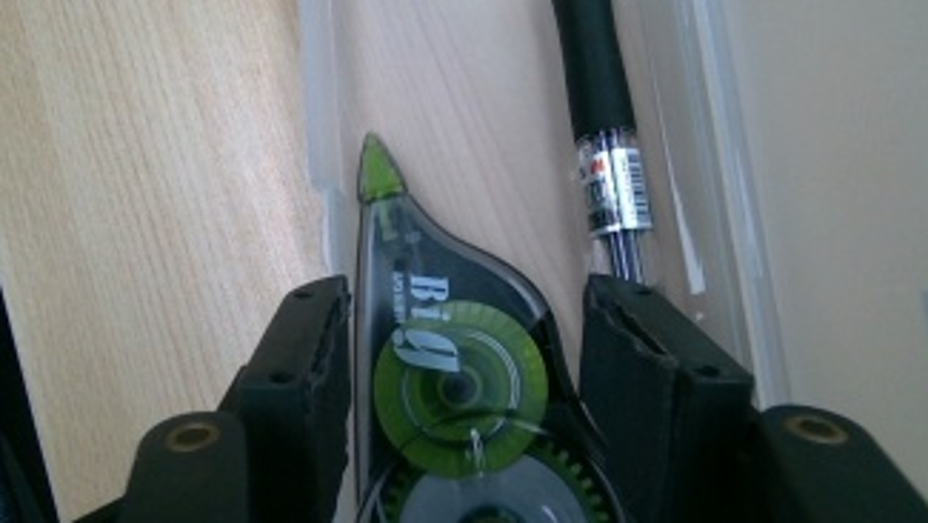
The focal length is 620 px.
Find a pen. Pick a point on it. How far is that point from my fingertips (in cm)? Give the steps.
Where the fingertips would meet: pixel (464, 316), depth: about 11.2 cm
Pen: pixel (606, 161), depth: about 11.6 cm
Ahead = object depth - fingertip depth = 11.6 - 11.2 = 0.4 cm
Right of the fingertips: about 2.7 cm
Down from the fingertips: about -2.9 cm
Straight-line distance = sqrt(ahead^2 + right^2 + down^2) = sqrt(0.4^2 + 2.7^2 + (-2.9)^2) = 4.0 cm
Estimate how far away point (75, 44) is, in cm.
14.6
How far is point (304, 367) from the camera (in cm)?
7.3
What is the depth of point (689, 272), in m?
0.121
